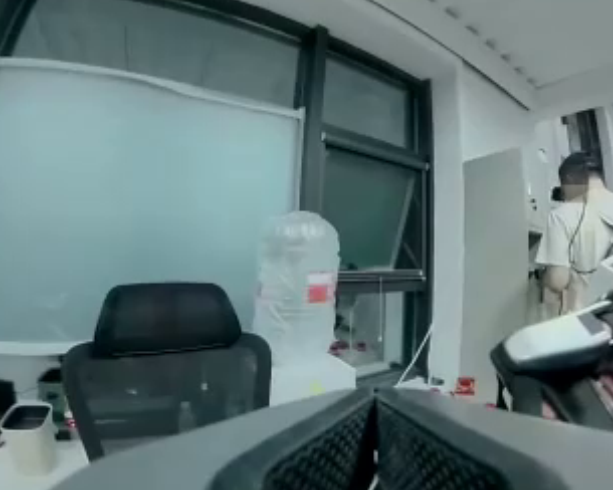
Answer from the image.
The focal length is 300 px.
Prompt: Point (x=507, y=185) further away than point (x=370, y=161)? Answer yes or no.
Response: No.

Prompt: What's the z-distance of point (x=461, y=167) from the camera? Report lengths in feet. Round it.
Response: 6

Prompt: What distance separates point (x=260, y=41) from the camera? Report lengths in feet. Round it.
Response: 5

